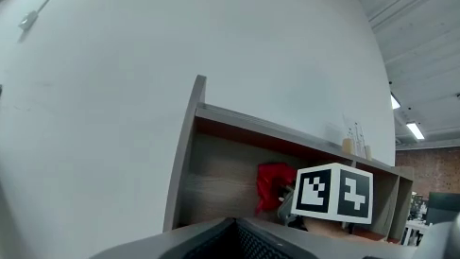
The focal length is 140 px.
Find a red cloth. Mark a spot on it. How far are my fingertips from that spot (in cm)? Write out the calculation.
Where the fingertips would meet: pixel (248, 212), depth ≈ 11.0 cm
Red cloth: pixel (272, 177), depth ≈ 31.2 cm
Forward = object depth - fingertip depth = 31.2 - 11.0 = 20.2 cm
Right of the fingertips ≈ 6.7 cm
Down from the fingertips ≈ 1.4 cm
Total distance = √(forward² + right² + down²) = √(20.2² + 6.7² + 1.4²) = 21.3 cm
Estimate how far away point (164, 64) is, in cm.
29.3
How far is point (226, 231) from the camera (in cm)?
9.5
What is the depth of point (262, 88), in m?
0.349
